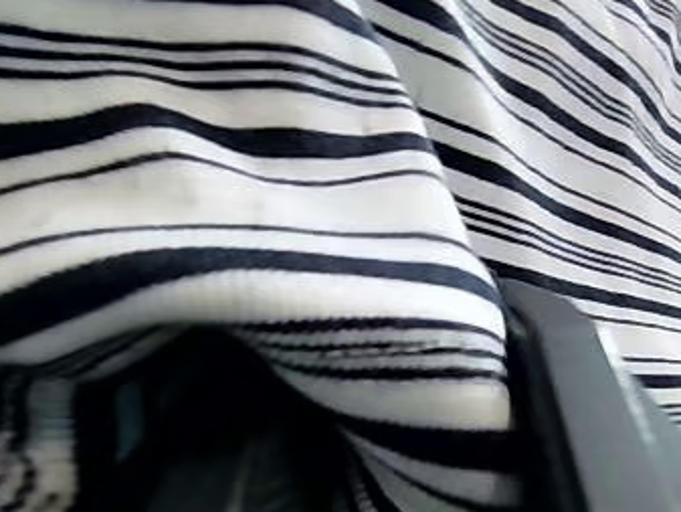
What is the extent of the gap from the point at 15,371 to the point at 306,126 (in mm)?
39

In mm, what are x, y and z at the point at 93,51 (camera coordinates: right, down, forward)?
(-25, -21, 68)

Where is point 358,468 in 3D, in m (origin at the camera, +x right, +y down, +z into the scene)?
(0.002, 0.024, 0.070)

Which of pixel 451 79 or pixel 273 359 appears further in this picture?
pixel 451 79

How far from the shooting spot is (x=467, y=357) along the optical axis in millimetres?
61

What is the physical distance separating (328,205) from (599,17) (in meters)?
0.10

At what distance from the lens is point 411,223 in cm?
6.9

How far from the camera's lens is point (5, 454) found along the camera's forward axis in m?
0.07

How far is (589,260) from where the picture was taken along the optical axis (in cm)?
12.5

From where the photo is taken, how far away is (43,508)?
6.7 centimetres

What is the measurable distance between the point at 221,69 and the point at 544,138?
0.237ft

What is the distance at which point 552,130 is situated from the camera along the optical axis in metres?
0.12

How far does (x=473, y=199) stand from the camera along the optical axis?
100 millimetres

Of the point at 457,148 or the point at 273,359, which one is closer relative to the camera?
the point at 273,359

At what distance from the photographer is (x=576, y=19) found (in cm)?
12.5
